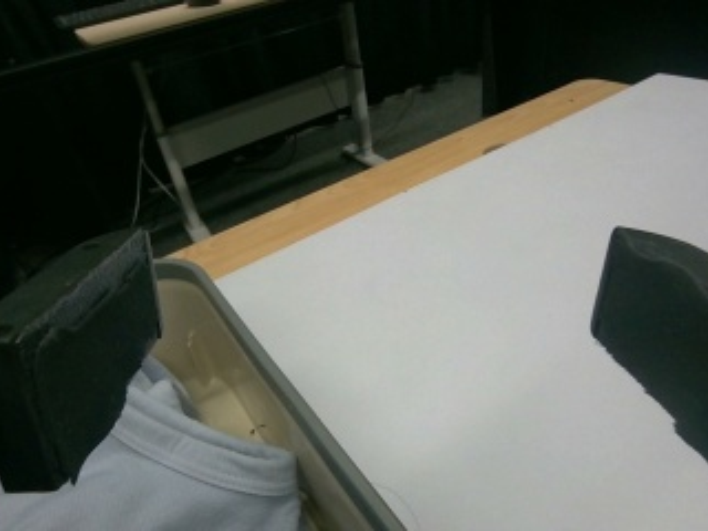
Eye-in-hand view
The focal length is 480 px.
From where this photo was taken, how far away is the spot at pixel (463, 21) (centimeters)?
243.6 cm
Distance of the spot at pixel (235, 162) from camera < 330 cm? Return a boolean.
True
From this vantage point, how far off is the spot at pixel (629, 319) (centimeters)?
8.6 cm
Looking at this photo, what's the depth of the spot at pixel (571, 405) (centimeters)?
25.3 cm
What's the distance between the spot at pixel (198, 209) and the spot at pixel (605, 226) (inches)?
67.7 in
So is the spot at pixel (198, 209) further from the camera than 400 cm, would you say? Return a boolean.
False
